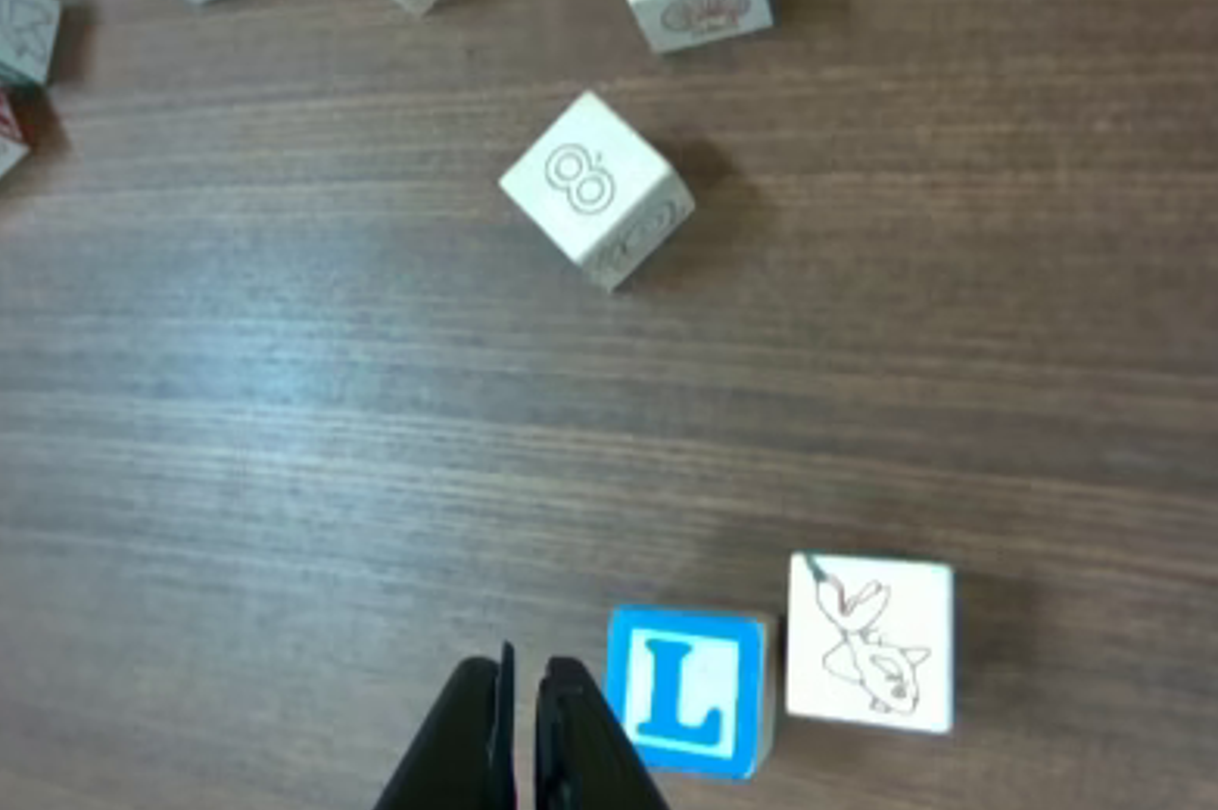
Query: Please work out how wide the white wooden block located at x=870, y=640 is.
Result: A gripper closing on the white wooden block located at x=870, y=640 needs an opening of about 1.1 in.
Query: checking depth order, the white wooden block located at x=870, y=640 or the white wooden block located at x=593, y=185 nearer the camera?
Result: For the white wooden block located at x=870, y=640 versus the white wooden block located at x=593, y=185, closer to the camera is the white wooden block located at x=870, y=640.
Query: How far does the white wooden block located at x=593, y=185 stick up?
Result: The white wooden block located at x=593, y=185 stands 1.3 in high.
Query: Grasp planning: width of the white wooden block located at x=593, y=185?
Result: From the image, the width of the white wooden block located at x=593, y=185 is estimated at 1.5 in.
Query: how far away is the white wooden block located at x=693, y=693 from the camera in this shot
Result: The estimated depth of the white wooden block located at x=693, y=693 from the camera is 7.8 in.
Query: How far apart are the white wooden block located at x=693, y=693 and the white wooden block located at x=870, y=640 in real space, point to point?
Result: The white wooden block located at x=693, y=693 and the white wooden block located at x=870, y=640 sit about 1.4 in from each other.
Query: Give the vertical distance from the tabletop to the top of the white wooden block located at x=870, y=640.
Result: Measured up from the tabletop, the highest point of the white wooden block located at x=870, y=640 is at 1.2 in.
